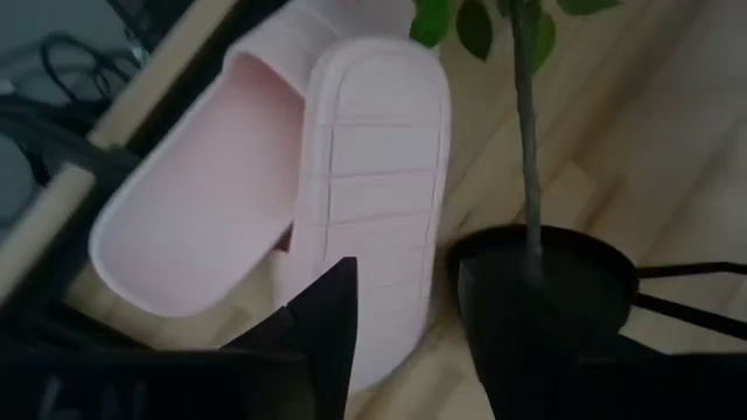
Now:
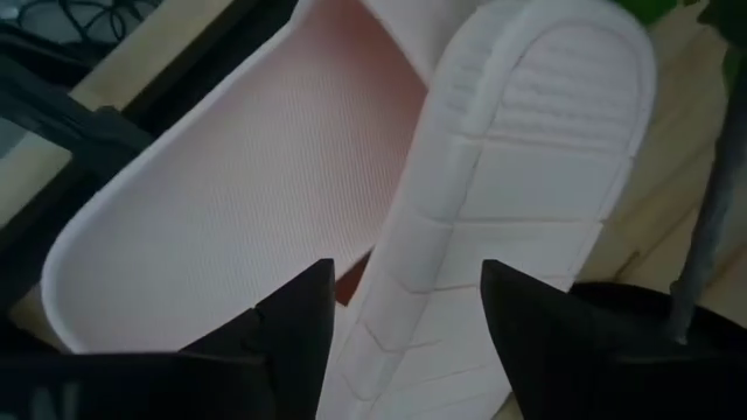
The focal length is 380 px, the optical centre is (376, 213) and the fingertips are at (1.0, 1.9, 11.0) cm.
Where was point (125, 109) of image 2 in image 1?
[127, 144]
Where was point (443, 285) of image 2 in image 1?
[337, 219]
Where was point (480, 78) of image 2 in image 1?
[321, 91]
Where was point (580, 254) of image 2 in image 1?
[435, 194]
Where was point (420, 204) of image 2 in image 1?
[308, 170]
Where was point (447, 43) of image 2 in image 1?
[309, 74]
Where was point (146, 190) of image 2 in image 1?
[149, 189]
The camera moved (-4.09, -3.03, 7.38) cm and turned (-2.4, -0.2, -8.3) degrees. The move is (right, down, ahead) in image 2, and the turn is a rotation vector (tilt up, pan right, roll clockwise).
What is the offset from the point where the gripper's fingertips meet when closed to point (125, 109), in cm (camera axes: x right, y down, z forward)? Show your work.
In image 1: (127, 144)
Lens distortion: small
Corrected for the turn = (127, 144) rotated by (2.4, 0.2, 8.3) degrees = (140, 92)
Disparity in y = 92 − 109 = -17 px
Pixels from centre = 92 − 213 = -121 px
Depth = (focal length × move down − pixels from centre × move ahead) / disparity = (380 × (-3.03) − (-121) × 7.38) / (-17) = (-1151.4 − (-892.98)) / (-17) = -258.42 / (-17) = 15.2 cm
Right of the camera = (x − centre x) × depth / focal length = (125 − 376) × 15.2 / 380 = -10.0 cm
Down from the camera = (y − centre y) × depth / focal length = (109 − 213) × 15.2 / 380 = -4.2 cm
From the fingertips = (right, down, depth) − fingertips = (-10.0, -4.2, 15.2) − (1.0, 1.9, 11.0) = (-11.0, -6.1, 4.2) cm
If I closed now, would that point be between the fingertips? no
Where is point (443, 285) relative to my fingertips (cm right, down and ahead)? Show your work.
In image 1: (337, 219)
Lens distortion: small
Corrected for the turn = (337, 219) rotated by (2.4, 0.2, 8.3) degrees = (339, 198)
Disparity in x = 339 − 443 = -104 px
Pixels from centre = 339 − 376 = -37 px
Depth = (focal length × move right − pixels from centre × move ahead) / disparity = (380 × (-4.09) − (-37) × 7.38) / (-104) = (-1554.2 − (-273.06)) / (-104) = -1281.14 / (-104) = 12.3 cm
Right of the camera = (x − centre x) × depth / focal length = (443 − 376) × 12.3 / 380 = 2.2 cm
Down from the camera = (y − centre y) × depth / focal length = (285 − 213) × 12.3 / 380 = 2.3 cm
From the fingertips = (right, down, depth) − fingertips = (2.2, 2.3, 12.3) − (1.0, 1.9, 11.0) = (1.2, 0.4, 1.3) cm
If I closed now, would that point be between the fingertips? maybe
